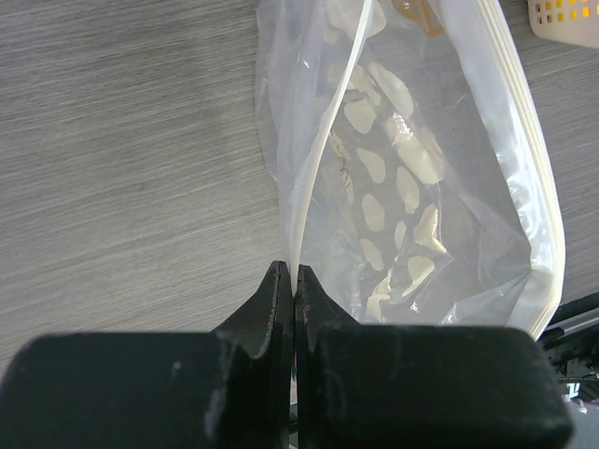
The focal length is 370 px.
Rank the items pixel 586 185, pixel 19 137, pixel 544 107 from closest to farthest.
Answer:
pixel 19 137 < pixel 544 107 < pixel 586 185

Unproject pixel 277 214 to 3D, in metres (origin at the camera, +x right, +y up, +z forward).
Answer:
(-0.021, 0.011, 0.337)

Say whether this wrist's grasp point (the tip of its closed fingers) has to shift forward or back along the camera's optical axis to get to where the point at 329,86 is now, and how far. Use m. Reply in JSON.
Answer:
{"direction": "forward", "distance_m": 0.131}

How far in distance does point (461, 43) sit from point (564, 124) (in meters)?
0.177

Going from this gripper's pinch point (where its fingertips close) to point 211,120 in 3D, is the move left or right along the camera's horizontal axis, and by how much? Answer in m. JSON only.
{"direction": "left", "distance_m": 0.070}

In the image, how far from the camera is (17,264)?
0.974 feet

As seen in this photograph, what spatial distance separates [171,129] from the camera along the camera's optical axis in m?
0.295

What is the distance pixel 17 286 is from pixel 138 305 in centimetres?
9.6

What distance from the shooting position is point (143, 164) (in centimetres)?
29.7

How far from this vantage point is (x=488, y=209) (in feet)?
1.125

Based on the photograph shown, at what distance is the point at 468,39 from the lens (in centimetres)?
29.2

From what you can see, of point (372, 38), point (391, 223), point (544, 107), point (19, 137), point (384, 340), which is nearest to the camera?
point (384, 340)

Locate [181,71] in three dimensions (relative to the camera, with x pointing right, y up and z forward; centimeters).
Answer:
(-9.3, 12.1, 28.4)

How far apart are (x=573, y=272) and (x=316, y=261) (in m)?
0.345

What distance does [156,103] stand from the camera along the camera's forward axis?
0.939 feet

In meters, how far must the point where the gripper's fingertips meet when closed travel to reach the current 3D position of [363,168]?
0.200

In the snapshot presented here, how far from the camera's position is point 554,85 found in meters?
0.366

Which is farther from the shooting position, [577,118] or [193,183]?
[577,118]

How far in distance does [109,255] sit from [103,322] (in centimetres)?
6.5

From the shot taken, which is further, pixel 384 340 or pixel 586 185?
pixel 586 185

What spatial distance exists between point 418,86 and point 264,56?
0.448ft

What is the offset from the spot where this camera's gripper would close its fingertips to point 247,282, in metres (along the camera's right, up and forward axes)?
(-0.047, -0.034, 0.201)

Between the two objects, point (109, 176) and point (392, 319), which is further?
point (392, 319)

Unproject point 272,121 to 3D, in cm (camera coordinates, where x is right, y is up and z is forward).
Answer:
(-2.3, 8.8, 30.8)

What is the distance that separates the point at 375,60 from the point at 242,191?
160mm

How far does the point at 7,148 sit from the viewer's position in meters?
0.271

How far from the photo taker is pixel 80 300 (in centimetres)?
31.8
